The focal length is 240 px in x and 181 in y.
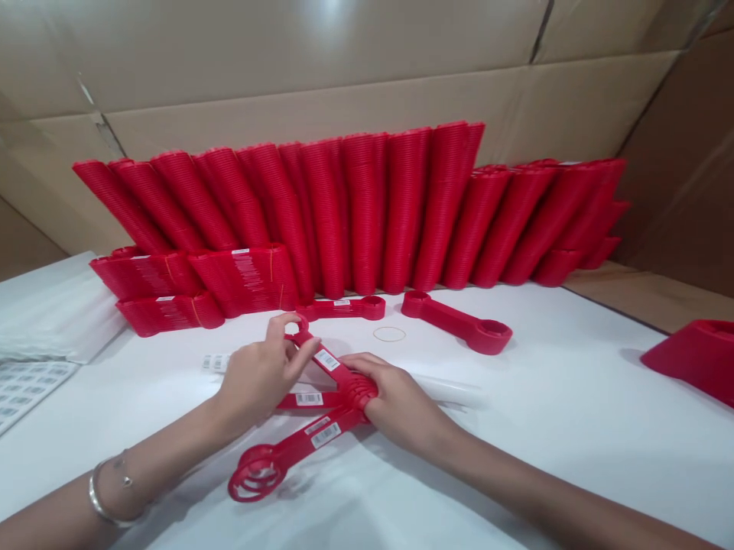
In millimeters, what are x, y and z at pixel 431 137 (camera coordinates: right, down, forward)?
(80, -246, 356)

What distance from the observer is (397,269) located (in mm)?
470

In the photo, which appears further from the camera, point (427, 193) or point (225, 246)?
point (427, 193)

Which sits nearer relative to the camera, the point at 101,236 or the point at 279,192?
the point at 279,192

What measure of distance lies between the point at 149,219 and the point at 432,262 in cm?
47.6

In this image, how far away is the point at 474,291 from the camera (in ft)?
1.690

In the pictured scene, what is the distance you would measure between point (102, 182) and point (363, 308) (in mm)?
454

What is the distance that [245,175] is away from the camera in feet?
1.021

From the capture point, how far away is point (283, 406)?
0.228m

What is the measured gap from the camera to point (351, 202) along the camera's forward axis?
0.374m

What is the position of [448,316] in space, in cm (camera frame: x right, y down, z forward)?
(10.8, 7.7, 38.2)

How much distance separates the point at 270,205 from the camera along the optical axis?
0.340 meters

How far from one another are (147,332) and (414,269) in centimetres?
50.3

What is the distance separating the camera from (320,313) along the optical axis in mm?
402

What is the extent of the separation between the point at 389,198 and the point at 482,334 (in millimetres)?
278

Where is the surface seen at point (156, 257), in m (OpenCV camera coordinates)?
(-0.332, -0.037, 0.314)

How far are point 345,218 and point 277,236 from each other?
0.389 ft

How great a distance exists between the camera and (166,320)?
34.1 centimetres

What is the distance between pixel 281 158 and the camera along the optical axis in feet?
1.041

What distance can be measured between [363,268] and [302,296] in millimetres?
133

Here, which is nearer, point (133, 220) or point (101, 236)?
point (133, 220)

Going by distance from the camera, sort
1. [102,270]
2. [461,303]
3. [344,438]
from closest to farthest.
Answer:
[344,438] < [102,270] < [461,303]

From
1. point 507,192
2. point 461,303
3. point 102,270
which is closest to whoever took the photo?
point 102,270
